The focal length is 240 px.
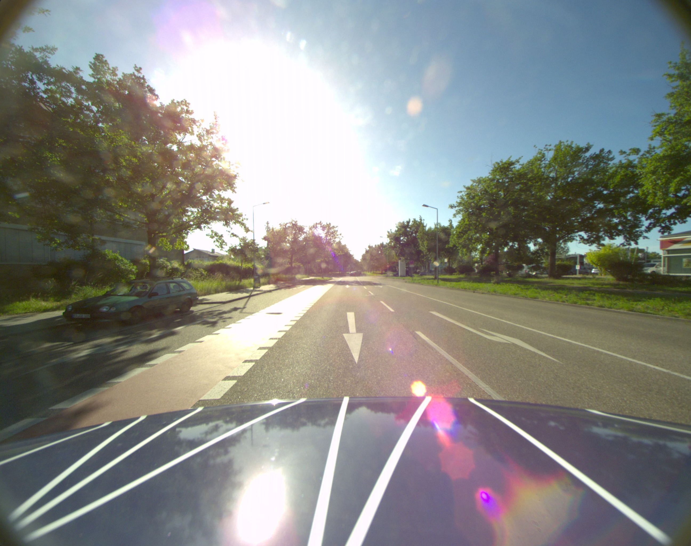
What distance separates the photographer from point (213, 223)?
18.9 m

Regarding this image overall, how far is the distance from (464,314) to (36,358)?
11.7m

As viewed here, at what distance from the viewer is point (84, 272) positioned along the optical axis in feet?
46.4

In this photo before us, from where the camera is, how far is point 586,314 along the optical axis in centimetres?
950

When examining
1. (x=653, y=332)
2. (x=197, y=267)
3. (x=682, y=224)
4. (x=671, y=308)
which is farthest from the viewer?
(x=197, y=267)

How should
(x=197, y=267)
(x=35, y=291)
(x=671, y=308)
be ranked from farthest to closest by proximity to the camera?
(x=197, y=267), (x=35, y=291), (x=671, y=308)

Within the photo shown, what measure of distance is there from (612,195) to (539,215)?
11.8m

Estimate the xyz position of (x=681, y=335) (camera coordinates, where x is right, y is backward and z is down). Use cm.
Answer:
(878, -637, 156)

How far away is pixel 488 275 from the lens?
36.5m

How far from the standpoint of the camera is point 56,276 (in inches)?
571

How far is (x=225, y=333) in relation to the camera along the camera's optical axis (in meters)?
6.99

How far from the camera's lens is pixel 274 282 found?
31273 millimetres

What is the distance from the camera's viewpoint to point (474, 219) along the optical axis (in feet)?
60.8

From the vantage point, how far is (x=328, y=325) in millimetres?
7542

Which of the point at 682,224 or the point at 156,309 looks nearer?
the point at 156,309

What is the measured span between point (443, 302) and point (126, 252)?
27.2 metres

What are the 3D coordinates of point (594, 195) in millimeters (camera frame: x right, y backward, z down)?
(19256, -18862, -6235)

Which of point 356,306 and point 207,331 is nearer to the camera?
point 207,331

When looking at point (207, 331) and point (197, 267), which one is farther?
point (197, 267)

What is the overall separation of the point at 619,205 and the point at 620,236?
2.38m

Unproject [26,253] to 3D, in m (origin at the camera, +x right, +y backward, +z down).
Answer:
(-20.23, -15.33, -1.37)

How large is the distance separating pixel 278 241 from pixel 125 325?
3231 cm

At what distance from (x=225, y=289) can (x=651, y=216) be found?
29.4 meters
